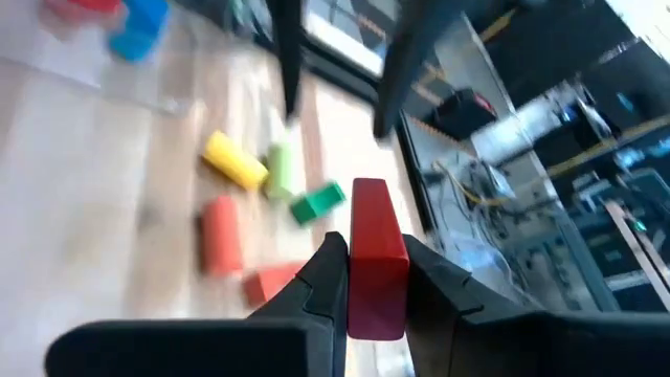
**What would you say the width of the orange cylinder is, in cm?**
3.2 cm.

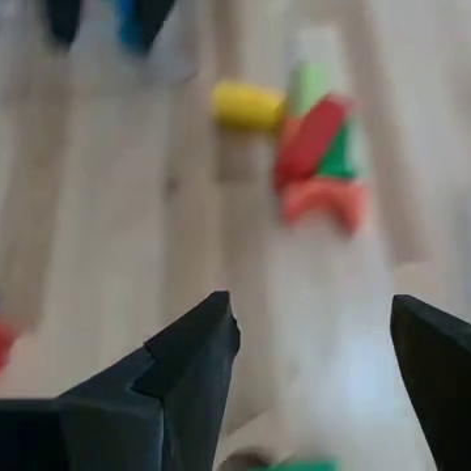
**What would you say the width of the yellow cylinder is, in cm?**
3.6 cm.

